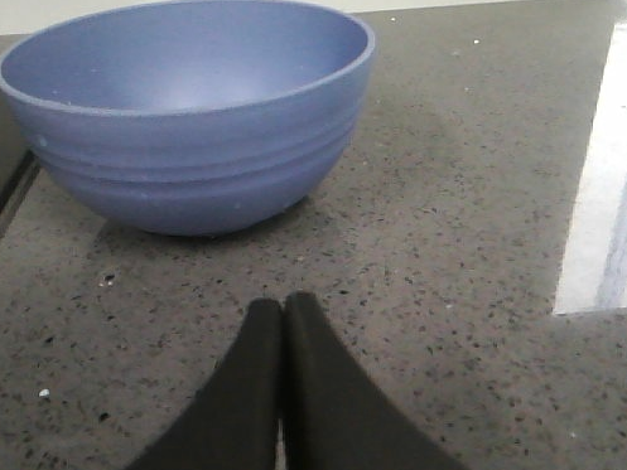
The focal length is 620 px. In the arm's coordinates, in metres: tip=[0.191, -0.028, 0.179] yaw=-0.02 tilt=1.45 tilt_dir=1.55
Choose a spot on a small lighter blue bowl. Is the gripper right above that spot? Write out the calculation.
Small lighter blue bowl: pixel (184, 110)
Going straight down, the gripper lands: below the picture
Error right in the picture ~ -0.030 m
Error up in the picture ~ 0.089 m
Picture right, in the arm's axes = (cos(yaw), sin(yaw)) = (cos(-0.02), sin(-0.02)) = (1.000, -0.020)
Picture up, in the arm's axes = (-sin(yaw), cos(yaw)) = (0.020, 1.000)
Move = error right * picture right + error up * picture up = -0.030 * (1.000, -0.020) + 0.089 * (0.020, 1.000) = (-0.028, 0.090) m
Goal = tip + move = (0.191, -0.028) + (-0.028, 0.090) = (0.163, 0.062) m
Length of the move = sqrt((-0.028)**2 + 0.090**2) = 0.094 m
Lined up (within 0.02 m)? 0.094 >= 0.02, so no
